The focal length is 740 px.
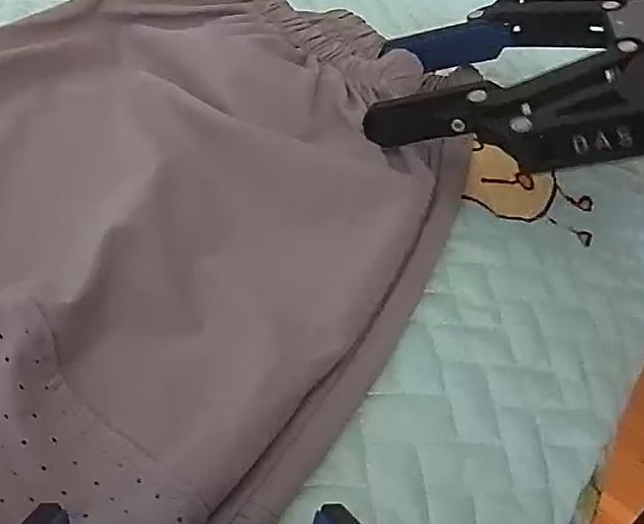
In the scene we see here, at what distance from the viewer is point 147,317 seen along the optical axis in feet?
0.65

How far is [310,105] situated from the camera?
284 millimetres

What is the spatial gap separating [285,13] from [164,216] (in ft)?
0.51

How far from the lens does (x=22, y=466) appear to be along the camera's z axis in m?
0.16

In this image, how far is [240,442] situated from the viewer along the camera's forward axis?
177mm

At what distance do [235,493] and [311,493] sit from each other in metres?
0.02

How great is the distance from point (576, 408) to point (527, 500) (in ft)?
0.14

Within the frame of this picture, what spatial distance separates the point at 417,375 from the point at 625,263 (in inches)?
5.17

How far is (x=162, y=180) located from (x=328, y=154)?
0.209ft

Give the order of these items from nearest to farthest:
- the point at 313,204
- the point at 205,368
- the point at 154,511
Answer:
the point at 154,511
the point at 205,368
the point at 313,204

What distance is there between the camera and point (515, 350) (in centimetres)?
23.6

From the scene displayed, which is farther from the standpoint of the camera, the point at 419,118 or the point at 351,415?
the point at 419,118

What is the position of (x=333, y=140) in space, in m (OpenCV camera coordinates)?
(0.005, -0.045, 0.274)

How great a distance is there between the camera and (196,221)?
0.23 metres

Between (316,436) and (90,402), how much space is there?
59 millimetres

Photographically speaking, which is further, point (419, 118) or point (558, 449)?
point (419, 118)

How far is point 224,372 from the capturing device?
0.626 ft

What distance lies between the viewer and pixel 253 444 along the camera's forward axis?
0.18m

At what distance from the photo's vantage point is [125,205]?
0.719ft

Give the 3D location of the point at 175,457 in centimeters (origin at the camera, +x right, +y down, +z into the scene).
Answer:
(-3.5, 4.7, 16.9)

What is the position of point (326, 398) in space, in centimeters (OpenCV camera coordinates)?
(0.2, 3.7, 19.7)

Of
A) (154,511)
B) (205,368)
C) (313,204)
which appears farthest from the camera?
(313,204)
